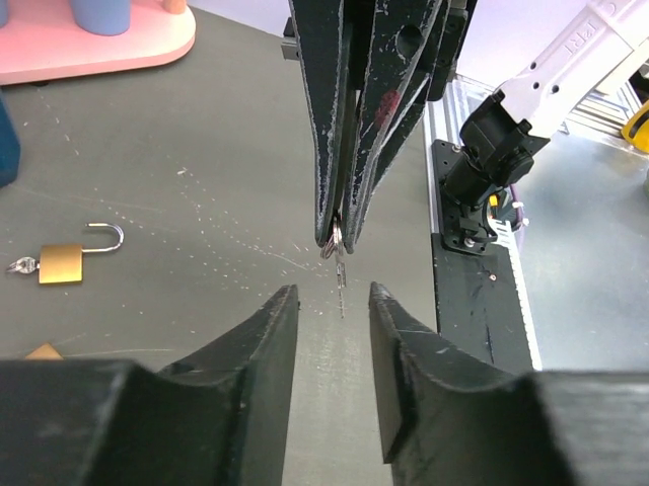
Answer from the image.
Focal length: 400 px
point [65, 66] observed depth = 17.2 in
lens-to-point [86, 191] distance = 15.5 in
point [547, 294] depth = 20.2 in
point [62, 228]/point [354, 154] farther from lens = point [62, 228]
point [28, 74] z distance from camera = 16.6 in
